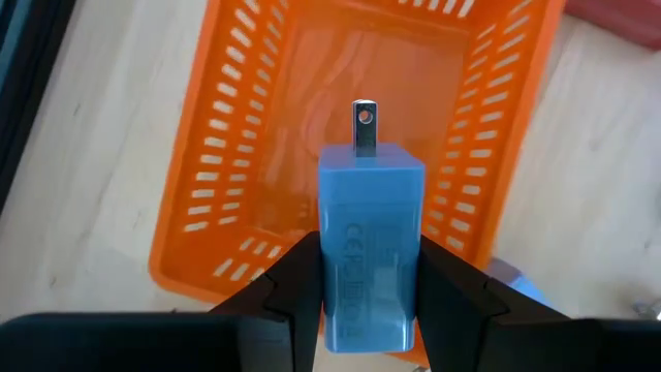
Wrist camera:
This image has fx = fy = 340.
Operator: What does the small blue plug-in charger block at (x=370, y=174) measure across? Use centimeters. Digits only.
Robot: 2.5
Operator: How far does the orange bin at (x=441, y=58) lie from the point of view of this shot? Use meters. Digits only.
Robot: 0.162
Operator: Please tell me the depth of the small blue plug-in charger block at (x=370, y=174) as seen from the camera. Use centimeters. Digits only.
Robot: 8.2
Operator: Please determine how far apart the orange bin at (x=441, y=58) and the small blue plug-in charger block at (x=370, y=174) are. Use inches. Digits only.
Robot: 4.3
